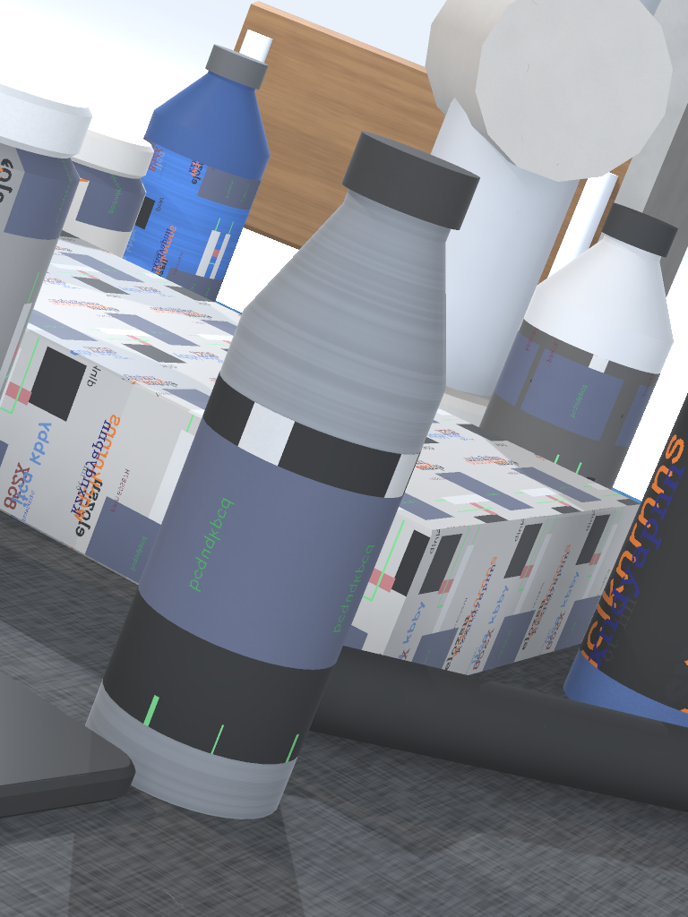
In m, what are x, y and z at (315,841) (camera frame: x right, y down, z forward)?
(-0.007, 0.093, 0.550)

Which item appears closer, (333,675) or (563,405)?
(333,675)

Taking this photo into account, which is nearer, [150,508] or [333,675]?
[333,675]

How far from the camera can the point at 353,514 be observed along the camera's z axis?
1.731ft

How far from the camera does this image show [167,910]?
0.480m

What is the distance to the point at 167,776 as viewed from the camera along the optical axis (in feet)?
1.761

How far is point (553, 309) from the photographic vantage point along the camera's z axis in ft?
3.135

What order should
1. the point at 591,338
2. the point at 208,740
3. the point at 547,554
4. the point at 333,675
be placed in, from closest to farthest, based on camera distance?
1. the point at 208,740
2. the point at 333,675
3. the point at 547,554
4. the point at 591,338

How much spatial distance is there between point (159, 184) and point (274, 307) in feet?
2.094

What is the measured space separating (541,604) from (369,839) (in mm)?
225

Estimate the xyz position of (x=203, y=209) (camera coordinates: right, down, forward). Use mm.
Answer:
(-71, -126, 1151)

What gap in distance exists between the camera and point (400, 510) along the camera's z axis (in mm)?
665

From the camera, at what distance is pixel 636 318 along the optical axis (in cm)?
95.0

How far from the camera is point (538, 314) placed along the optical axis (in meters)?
0.962

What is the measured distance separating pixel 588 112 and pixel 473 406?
0.145m

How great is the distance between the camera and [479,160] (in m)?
1.055

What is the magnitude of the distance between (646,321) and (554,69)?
0.145 metres

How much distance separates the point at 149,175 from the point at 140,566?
491mm

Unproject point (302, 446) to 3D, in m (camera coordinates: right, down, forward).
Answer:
(-0.010, -0.003, 0.520)

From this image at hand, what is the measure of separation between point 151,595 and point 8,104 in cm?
15.0

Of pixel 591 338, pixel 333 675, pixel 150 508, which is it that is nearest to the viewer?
pixel 333 675

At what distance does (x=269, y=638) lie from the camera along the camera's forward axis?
53.0 centimetres
